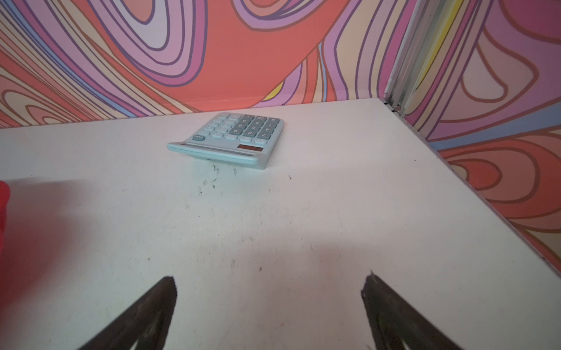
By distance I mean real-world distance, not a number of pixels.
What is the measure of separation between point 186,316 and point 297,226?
4.70 inches

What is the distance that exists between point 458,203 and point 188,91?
45.7 centimetres

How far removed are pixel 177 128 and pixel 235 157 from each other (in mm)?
174

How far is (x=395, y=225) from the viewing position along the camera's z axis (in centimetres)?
20.3

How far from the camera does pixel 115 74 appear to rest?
1.213 feet

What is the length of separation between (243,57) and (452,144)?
1.210ft

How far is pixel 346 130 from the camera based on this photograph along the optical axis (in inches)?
12.76

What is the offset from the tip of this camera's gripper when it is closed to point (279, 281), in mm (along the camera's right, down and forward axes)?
(6, 35, 74)

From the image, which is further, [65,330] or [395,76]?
[395,76]

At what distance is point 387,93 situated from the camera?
0.408m

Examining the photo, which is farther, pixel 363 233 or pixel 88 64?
pixel 88 64

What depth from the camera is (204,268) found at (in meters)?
0.178

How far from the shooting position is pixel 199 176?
0.256 meters

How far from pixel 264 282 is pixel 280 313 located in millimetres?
25

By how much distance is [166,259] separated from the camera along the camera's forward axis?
7.21 inches

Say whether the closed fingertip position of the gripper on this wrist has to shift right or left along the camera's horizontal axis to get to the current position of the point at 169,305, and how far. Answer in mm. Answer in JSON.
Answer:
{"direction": "left", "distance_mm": 47}

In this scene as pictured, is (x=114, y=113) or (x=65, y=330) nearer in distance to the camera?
(x=65, y=330)

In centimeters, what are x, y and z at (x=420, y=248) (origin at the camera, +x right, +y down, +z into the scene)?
(14.1, 6.5, 18.6)

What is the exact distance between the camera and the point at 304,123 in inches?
13.40

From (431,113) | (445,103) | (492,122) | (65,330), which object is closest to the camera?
(65,330)

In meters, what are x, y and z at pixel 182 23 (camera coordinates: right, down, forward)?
(-0.150, -0.238, 0.330)

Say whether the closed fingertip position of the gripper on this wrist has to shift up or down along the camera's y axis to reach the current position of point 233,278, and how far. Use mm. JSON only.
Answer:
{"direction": "down", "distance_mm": 34}

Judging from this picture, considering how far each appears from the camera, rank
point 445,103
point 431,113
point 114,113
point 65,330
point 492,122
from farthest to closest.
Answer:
point 114,113
point 431,113
point 445,103
point 492,122
point 65,330

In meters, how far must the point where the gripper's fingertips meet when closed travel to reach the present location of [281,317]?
0.078

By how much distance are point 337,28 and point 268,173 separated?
11.29 inches

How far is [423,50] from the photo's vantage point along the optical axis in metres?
0.327

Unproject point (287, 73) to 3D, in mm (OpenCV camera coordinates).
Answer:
(31, -188, 389)
